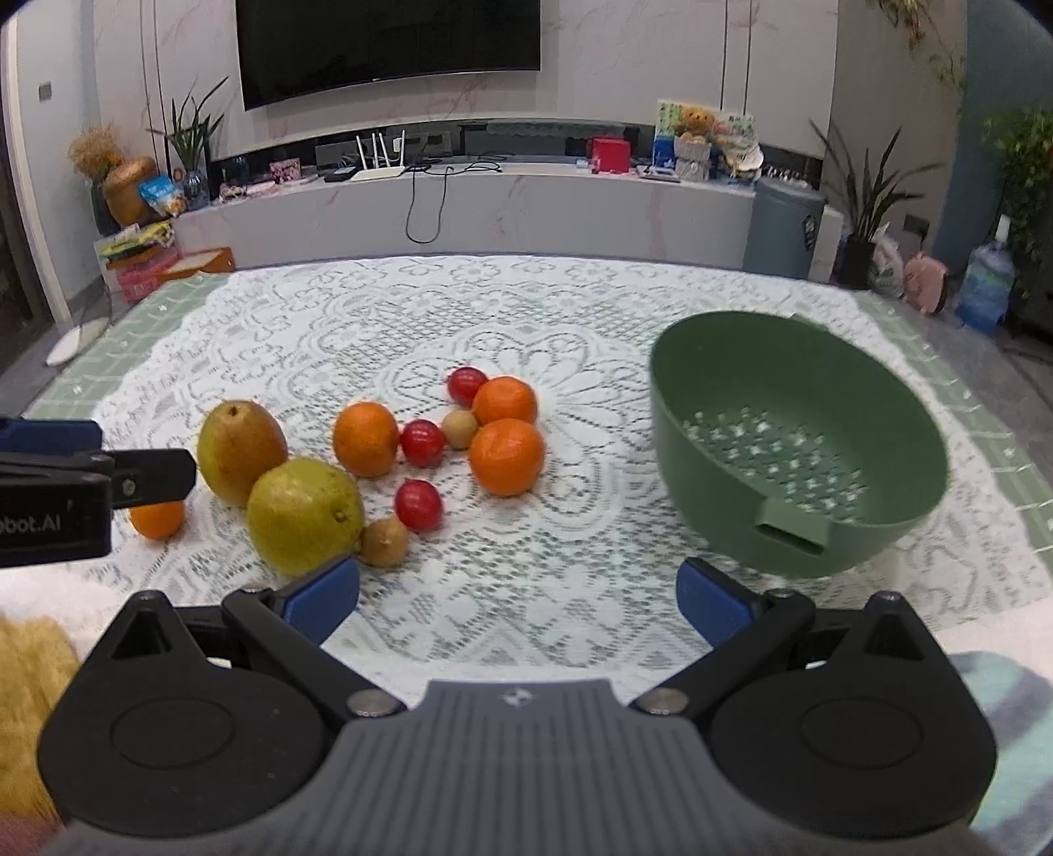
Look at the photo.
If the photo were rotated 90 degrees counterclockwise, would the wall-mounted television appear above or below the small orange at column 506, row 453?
below
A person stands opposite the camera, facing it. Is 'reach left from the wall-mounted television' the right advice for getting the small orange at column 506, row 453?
yes
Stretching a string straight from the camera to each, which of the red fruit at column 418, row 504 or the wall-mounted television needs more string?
the wall-mounted television
